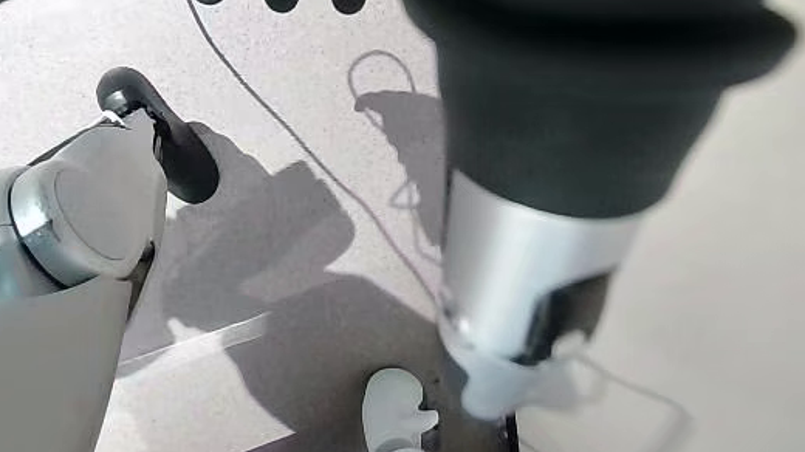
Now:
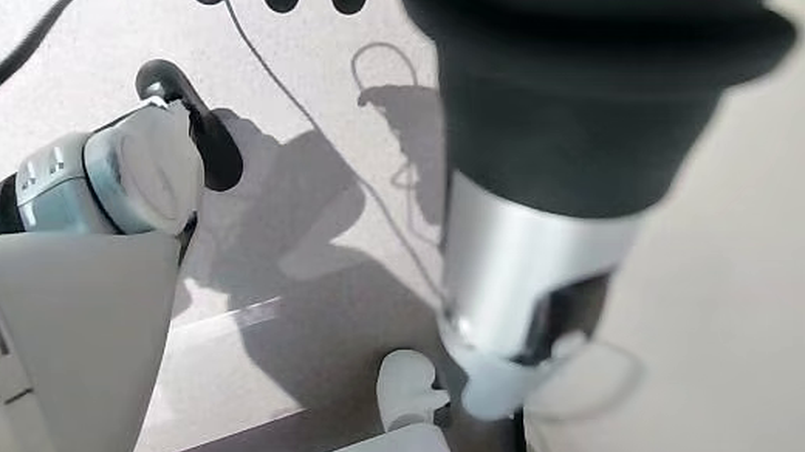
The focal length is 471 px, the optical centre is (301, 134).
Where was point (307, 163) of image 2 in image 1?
[284, 173]
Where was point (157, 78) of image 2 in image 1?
[119, 86]
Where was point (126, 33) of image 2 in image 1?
[86, 40]
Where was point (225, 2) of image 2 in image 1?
[191, 6]
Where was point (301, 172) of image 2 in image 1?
[277, 183]
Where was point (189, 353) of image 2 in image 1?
[162, 379]
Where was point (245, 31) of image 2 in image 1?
[212, 37]
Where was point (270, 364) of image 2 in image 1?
[250, 388]
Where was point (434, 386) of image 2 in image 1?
[421, 407]
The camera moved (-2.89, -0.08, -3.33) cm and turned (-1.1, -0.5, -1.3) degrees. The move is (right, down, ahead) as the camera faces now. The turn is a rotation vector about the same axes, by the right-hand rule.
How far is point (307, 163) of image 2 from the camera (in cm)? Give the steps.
Match in image 1: (284, 173)
Lens distortion: small
Corrected for the turn = (284, 173) rotated by (1.1, 0.5, 1.3) degrees = (287, 164)
Shift in x = 287 - 307 = -20 px
Pixels from centre = 287 - 301 = -14 px
Depth = (focal length · move right - pixels from centre · move ahead) / shift = (471 · (-2.89) - (-14) · (-3.33)) / (-20) = (-1361.19 - 46.62) / (-20) = -1407.81 / (-20) = 70.4 cm
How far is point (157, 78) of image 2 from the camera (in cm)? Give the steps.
Match in image 1: (119, 86)
Lens distortion: small
Corrected for the turn = (119, 86) rotated by (1.1, 0.5, 1.3) degrees = (125, 73)
Shift in x = 125 - 157 = -32 px
Pixels from centre = 125 - 301 = -176 px
Depth = (focal length · move right - pixels from centre · move ahead) / shift = (471 · (-2.89) - (-176) · (-3.33)) / (-32) = (-1361.19 - 586.08) / (-32) = -1947.27 / (-32) = 60.9 cm
